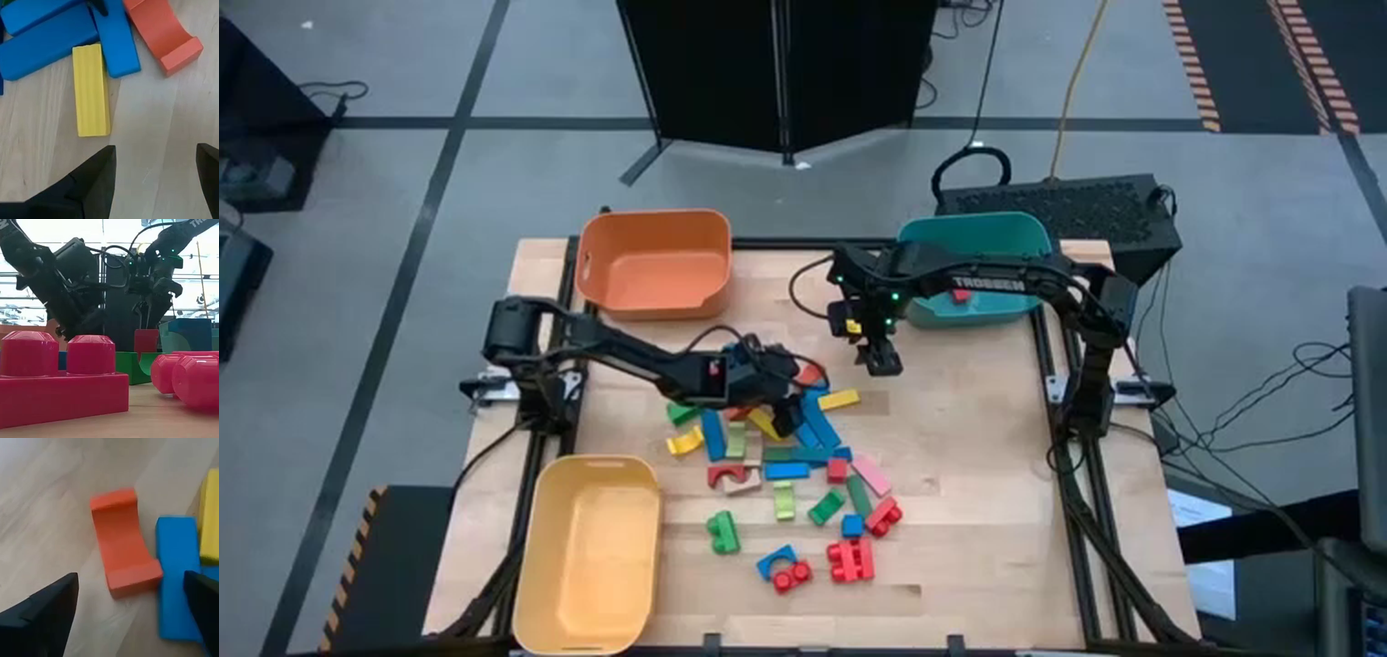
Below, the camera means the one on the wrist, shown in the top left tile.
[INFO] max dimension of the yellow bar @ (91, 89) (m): 0.071
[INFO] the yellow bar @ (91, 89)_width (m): 0.027
